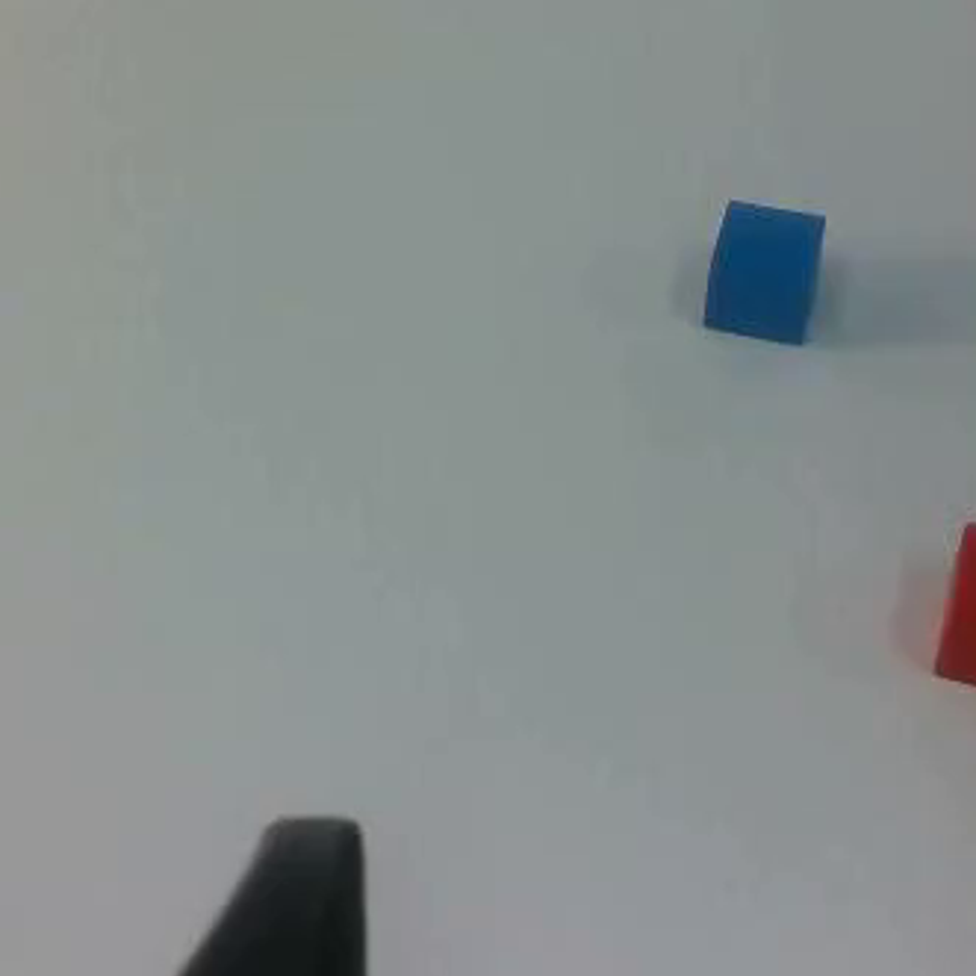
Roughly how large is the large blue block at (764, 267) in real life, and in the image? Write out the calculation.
True size ≈ 3.7 cm
Edges: (753, 334), (775, 209)
Apparent size = √((775 − 753)² + (334 − 209)²) = 127 px
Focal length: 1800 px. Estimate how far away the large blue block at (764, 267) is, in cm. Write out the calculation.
Depth = focal length × true size ÷ apparent size = 1800 × 3.7 ÷ 127 = 52.4 cm
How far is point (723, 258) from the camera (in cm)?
52.4
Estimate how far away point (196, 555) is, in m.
0.491
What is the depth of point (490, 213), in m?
0.575
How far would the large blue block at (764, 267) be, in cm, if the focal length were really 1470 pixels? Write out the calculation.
Depth = focal length × true size ÷ apparent size = 1470 × 3.7 ÷ 127 = 42.8 cm
